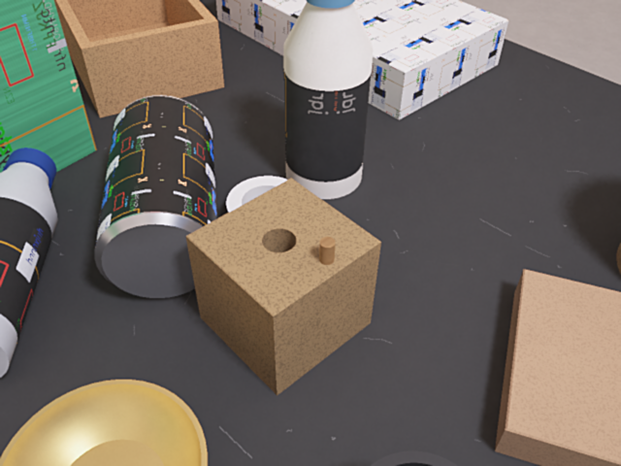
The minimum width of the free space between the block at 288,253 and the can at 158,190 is 0.6 cm.
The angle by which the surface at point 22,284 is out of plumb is 13 degrees.
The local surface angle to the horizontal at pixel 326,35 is 63 degrees.
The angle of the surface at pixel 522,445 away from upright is 0 degrees.
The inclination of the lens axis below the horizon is 44 degrees.
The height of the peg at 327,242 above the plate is 1.2 cm.
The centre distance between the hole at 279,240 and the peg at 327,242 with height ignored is 2.6 cm.
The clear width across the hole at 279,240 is 1.7 cm.
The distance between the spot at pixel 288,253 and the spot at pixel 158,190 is 8.3 cm.
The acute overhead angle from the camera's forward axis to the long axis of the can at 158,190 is 9 degrees.
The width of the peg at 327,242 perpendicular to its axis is 0.7 cm.
